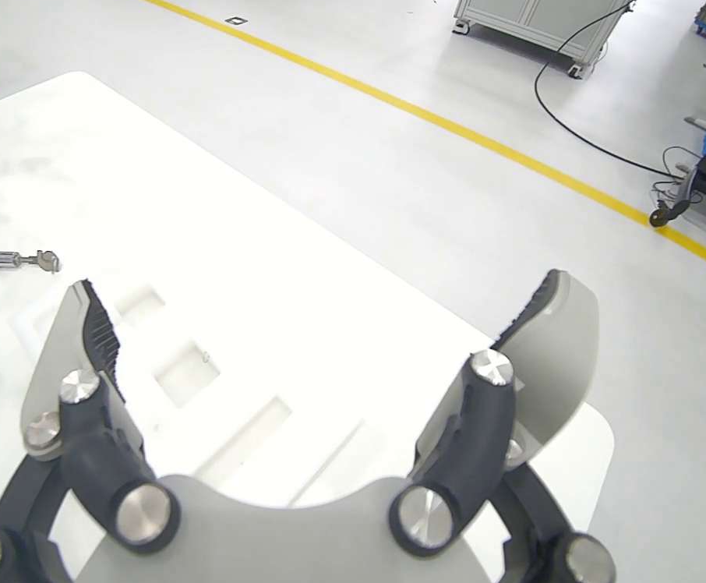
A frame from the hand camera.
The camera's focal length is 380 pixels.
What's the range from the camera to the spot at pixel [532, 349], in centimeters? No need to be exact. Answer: Looks like 9 cm.
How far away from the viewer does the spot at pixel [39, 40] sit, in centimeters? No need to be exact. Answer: Roughly 168 cm.
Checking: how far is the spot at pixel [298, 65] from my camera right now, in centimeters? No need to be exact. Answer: 193 cm or so.
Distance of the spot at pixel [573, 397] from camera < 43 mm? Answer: No.
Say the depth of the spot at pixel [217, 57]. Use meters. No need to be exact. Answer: I'd say 1.84 m.
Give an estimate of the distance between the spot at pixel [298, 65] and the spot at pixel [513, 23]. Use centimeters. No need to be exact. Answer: Straight line: 154 cm.
